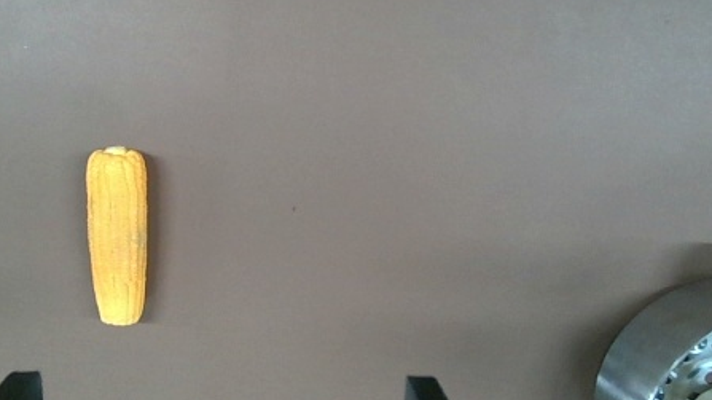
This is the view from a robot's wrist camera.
- If every pixel's x were replaced by width minus x, which side would the corn land on, right or left?
- right
- A card covers exactly one half of the image, left or right. Which half must it be if the corn is hidden?
- left
